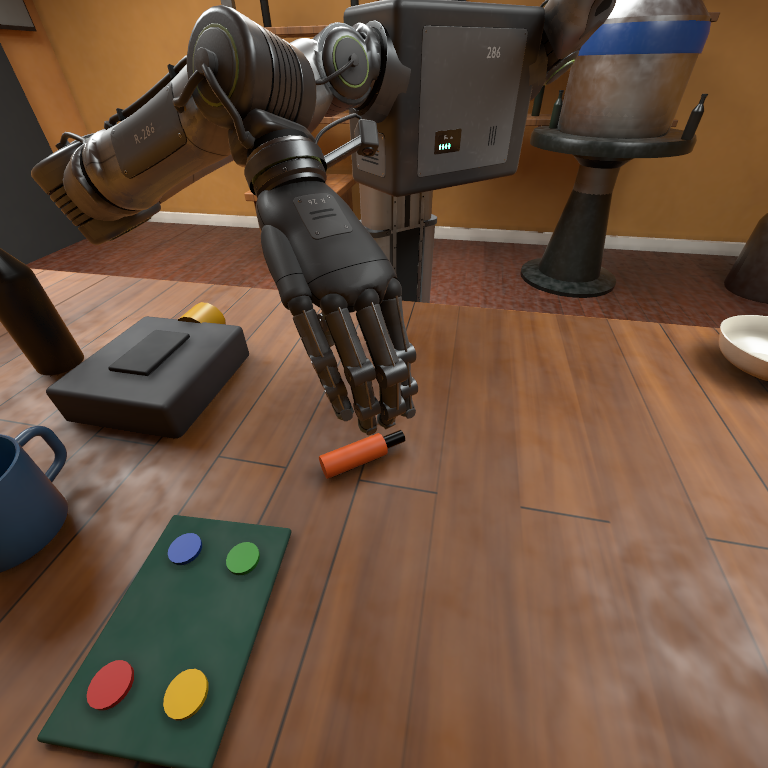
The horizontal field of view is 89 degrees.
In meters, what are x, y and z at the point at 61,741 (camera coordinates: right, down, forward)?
(-0.226, 0.251, 0.272)

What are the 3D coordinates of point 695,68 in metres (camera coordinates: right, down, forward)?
(2.144, -2.171, 2.672)

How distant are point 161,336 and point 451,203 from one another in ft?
11.388

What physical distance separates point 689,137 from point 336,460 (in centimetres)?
274.7

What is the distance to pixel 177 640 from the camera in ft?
1.048

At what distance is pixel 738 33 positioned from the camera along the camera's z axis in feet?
8.306

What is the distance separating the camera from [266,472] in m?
0.461

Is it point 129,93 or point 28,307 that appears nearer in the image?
point 28,307

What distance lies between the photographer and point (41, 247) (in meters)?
3.430

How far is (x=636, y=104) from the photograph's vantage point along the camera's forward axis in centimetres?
205.8

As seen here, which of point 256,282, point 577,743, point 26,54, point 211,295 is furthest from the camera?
point 26,54

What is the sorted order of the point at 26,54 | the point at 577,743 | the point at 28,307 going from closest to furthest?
the point at 577,743 → the point at 28,307 → the point at 26,54

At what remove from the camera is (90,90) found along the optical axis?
11.683ft

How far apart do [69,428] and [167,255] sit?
11.490 ft

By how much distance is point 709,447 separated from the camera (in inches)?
18.98

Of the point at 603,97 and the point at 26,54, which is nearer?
the point at 603,97

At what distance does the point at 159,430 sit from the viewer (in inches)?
19.67

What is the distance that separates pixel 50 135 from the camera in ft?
11.413

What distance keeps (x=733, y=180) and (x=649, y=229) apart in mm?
593

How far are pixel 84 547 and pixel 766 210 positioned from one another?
455.8 cm

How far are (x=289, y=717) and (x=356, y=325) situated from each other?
1.835 feet

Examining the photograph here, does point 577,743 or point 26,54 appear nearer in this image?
point 577,743

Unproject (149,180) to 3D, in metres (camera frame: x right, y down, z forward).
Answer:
(-0.232, -0.201, 0.384)
